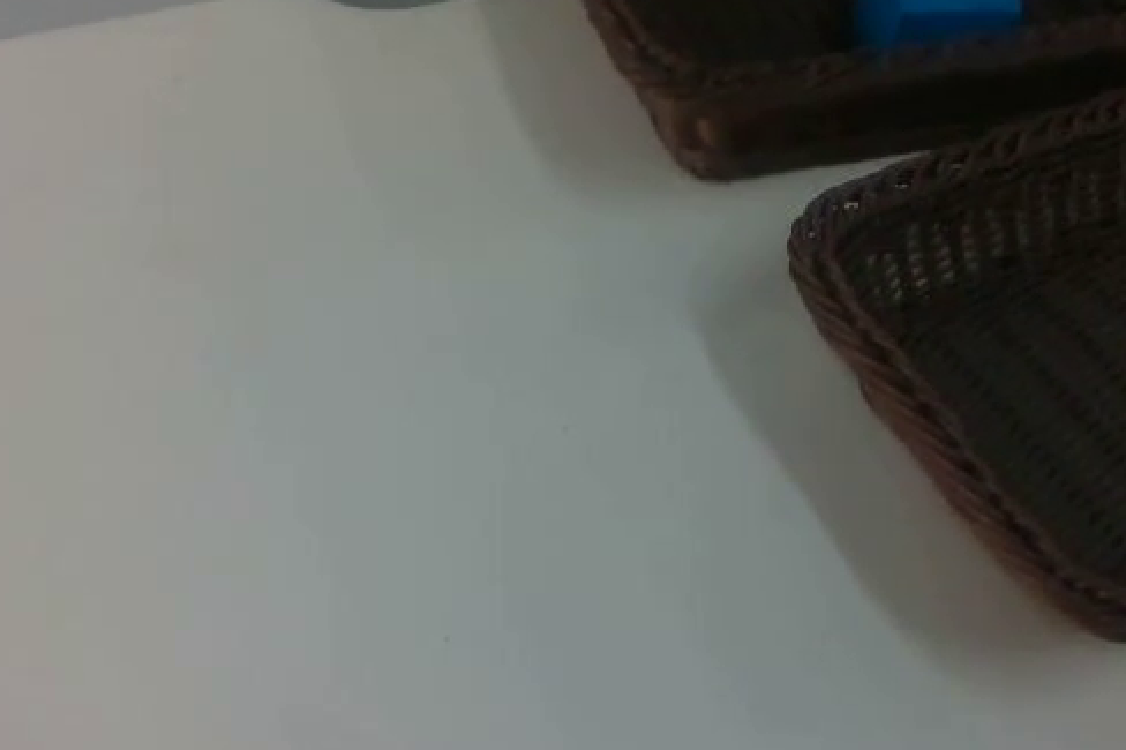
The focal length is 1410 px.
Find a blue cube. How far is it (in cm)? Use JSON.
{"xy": [940, 1], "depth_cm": 54.4}
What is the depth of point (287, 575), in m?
0.46
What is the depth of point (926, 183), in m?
0.49
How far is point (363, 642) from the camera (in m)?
0.45
